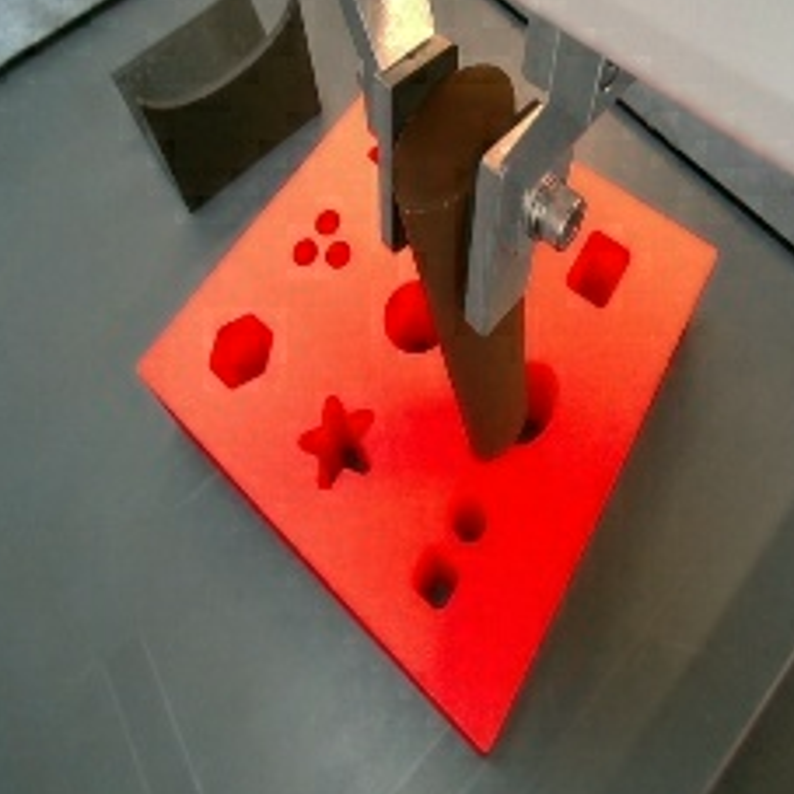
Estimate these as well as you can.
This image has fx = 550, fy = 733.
To reach the horizontal middle of the picture, the small dark grey curved block at (208, 92) must slide right.
Toward the red block at (278, 442), the small dark grey curved block at (208, 92) must move in the image in this vertical direction: down.
